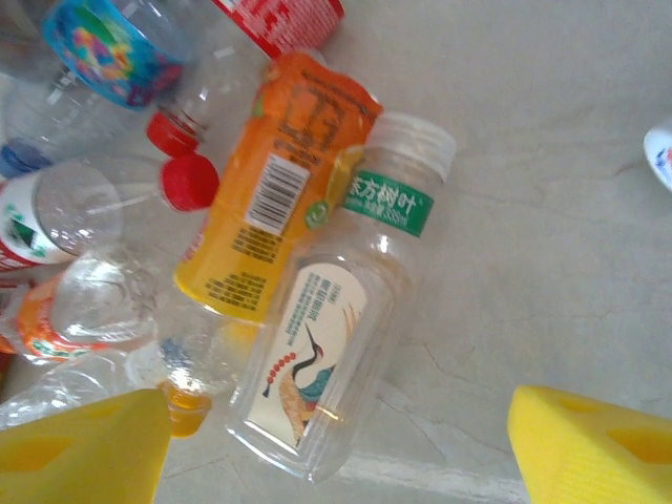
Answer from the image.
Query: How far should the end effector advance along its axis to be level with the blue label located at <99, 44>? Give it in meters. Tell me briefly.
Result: The blue label located at <99, 44>: 0.193 metres.
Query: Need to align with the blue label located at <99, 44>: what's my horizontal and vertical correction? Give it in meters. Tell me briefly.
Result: Just 0.135 metres left and 0.076 metres up.
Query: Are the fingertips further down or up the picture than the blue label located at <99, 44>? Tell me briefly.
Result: The fingertips are further down in the picture.
